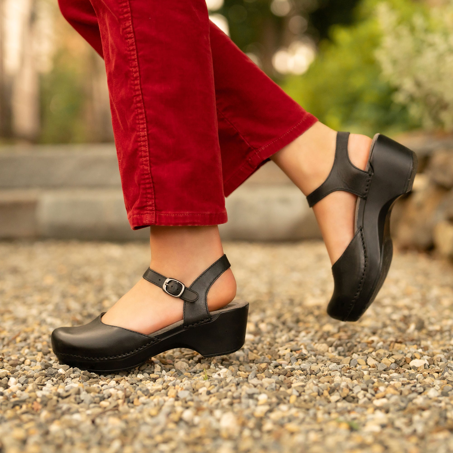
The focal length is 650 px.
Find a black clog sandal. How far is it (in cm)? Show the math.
Location: (141, 346)
Opposite edges: (57, 357), (247, 305)
Apparent size = sqrt((247 - 57)^2 + (357 - 305)^2) = 197 px
Physical size ≈ 25.5 cm
Distance from the camera = focal length * physical size / apparent size = 650 * 25.5 / 197 = 84.1 cm
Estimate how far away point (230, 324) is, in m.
0.854
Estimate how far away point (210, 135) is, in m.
0.793
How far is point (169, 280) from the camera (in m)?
0.838
